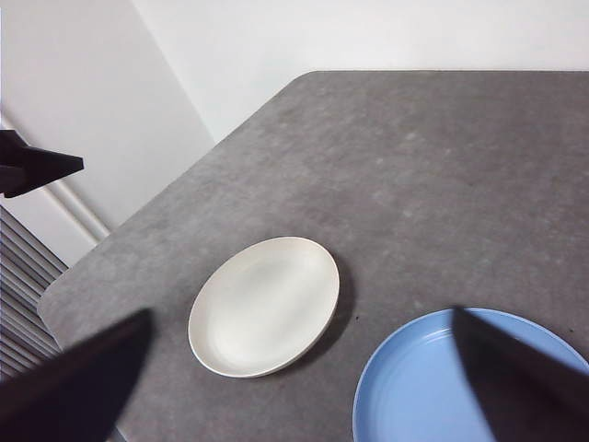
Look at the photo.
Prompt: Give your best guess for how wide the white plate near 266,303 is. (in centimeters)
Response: 19.9cm

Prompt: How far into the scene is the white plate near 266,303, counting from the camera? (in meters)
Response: Its depth is about 0.530m.

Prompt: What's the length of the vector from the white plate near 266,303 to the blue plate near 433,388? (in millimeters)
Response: Around 228mm.

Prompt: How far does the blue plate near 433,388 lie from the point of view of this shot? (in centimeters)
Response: About 37.9cm from the camera.

